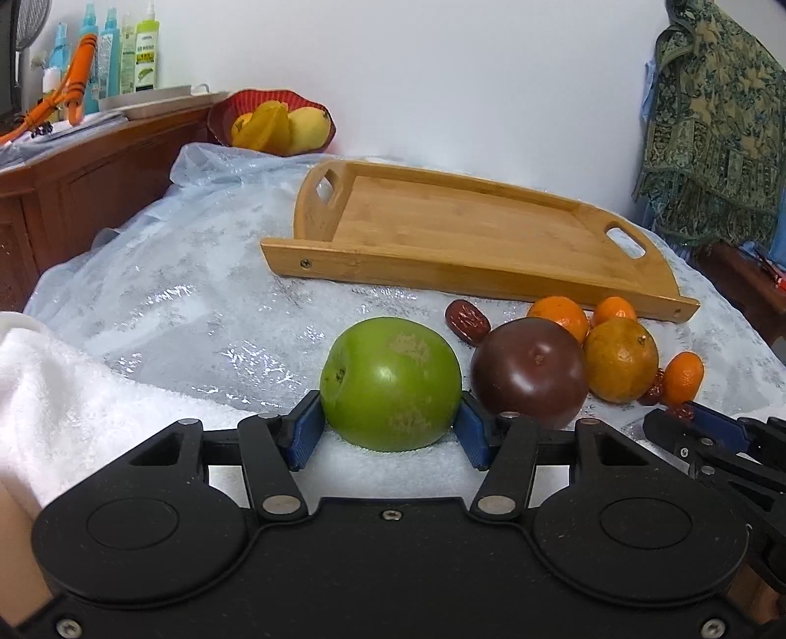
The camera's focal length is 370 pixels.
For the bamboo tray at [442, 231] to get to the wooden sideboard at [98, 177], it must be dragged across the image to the left.
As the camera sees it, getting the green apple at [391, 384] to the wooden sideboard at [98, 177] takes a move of 12.7 in left, 6.8 in up and 6.2 in forward.
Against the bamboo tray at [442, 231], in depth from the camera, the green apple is closer.
